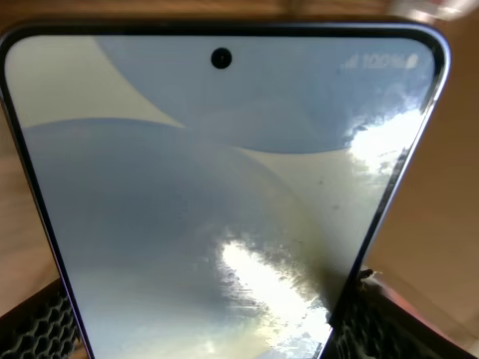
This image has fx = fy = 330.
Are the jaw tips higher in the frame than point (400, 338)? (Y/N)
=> Y
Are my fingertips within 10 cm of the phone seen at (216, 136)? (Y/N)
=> Y
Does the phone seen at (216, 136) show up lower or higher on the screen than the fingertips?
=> higher
